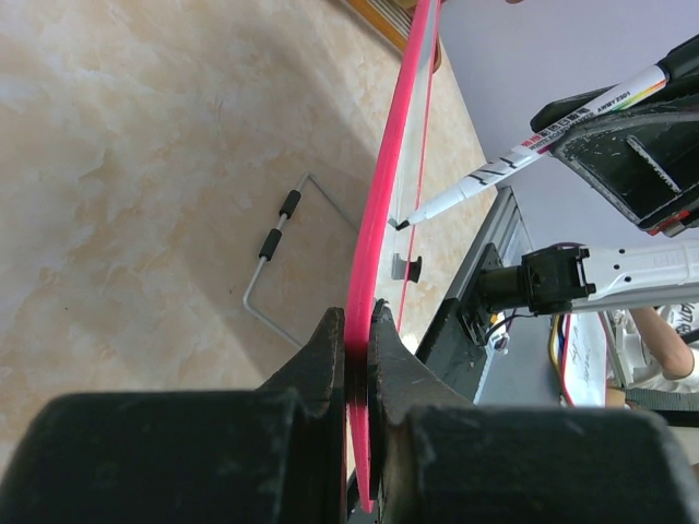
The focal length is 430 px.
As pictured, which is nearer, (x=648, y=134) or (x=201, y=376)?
(x=648, y=134)

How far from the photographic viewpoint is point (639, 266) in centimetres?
52.1

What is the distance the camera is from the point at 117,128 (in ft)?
0.85

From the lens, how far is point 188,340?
273 mm

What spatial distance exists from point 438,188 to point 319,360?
1.788 feet

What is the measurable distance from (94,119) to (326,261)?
208mm

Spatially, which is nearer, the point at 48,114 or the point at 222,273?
the point at 48,114

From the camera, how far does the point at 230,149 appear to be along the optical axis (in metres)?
0.33

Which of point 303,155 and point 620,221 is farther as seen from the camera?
point 620,221

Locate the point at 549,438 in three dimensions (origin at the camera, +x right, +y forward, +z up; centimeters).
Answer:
(1.7, 3.8, -1.6)

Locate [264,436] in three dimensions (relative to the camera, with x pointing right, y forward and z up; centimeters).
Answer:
(-0.8, 3.7, -1.5)

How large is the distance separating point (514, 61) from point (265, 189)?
0.60 m

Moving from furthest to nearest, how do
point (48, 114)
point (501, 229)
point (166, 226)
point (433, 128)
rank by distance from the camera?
point (501, 229) → point (433, 128) → point (166, 226) → point (48, 114)

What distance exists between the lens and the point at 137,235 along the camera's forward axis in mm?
258

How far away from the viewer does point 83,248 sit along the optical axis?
0.23 meters

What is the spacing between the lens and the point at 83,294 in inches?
9.04

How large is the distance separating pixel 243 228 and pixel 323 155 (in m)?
0.13

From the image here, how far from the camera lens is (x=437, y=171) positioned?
618 mm

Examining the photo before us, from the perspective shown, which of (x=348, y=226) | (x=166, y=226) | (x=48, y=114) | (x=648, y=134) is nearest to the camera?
(x=648, y=134)

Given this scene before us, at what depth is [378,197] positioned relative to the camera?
12.9 cm

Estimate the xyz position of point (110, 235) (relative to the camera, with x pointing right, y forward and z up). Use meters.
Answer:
(-0.142, 0.246, 0.016)

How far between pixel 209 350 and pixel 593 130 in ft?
0.83

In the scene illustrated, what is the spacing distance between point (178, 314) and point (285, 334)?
91 mm
